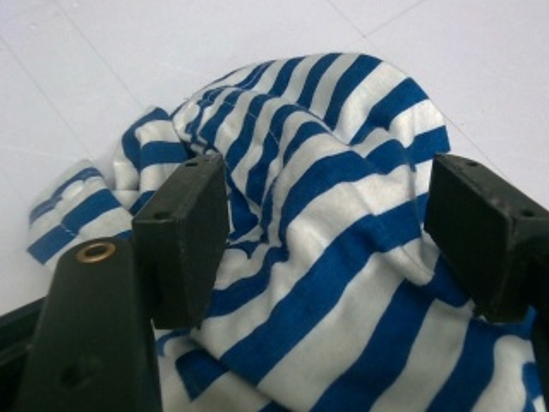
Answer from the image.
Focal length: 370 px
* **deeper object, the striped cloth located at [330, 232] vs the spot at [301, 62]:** The spot at [301, 62]
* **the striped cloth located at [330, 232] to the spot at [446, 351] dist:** 3 centimeters
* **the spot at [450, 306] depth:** 8 centimeters
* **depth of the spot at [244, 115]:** 13 centimeters
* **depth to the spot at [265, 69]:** 16 centimeters
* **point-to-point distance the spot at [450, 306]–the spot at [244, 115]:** 9 centimeters
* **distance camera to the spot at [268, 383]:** 7 centimeters
